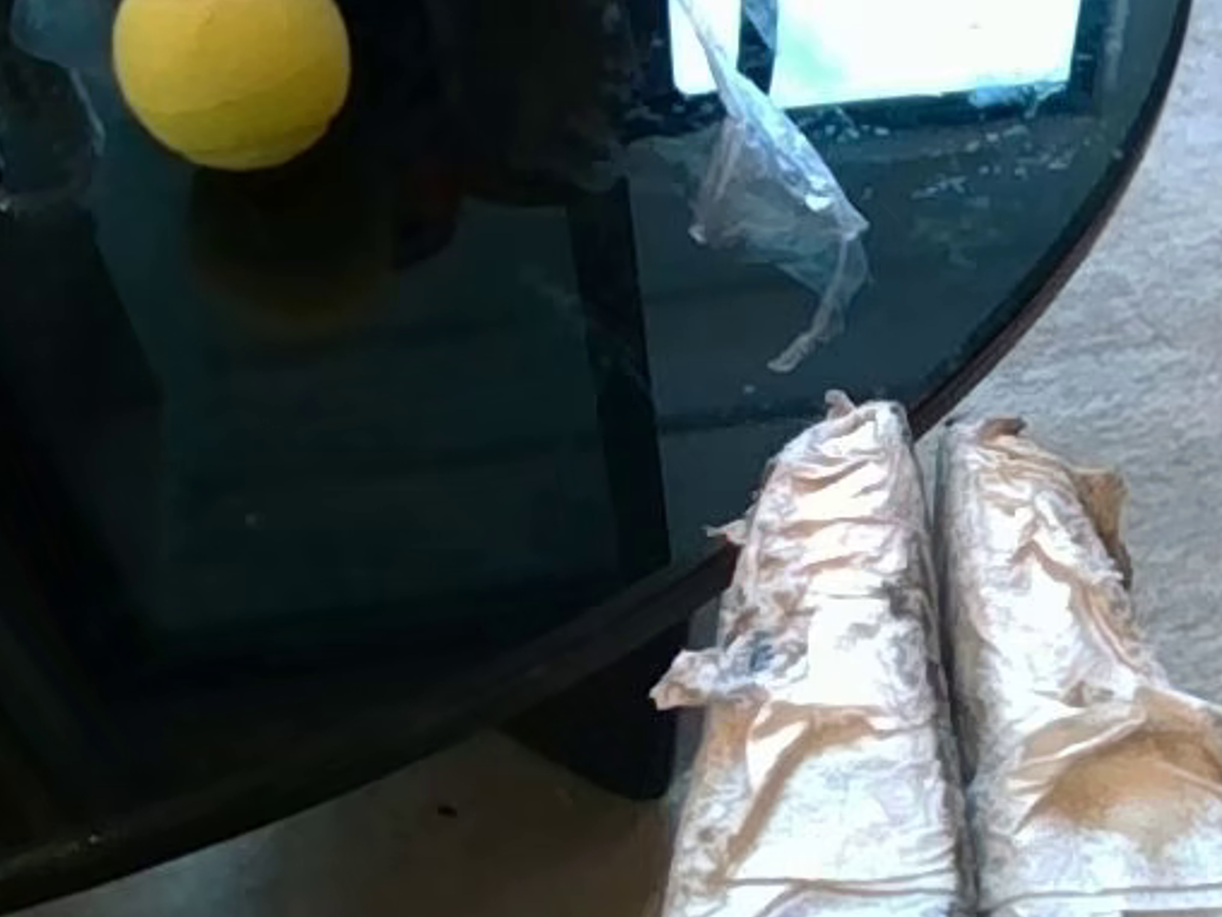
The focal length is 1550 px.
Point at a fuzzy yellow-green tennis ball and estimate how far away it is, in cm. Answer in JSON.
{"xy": [222, 27], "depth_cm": 43.1}
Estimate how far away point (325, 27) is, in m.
0.449
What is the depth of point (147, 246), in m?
0.451
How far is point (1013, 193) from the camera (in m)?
0.458
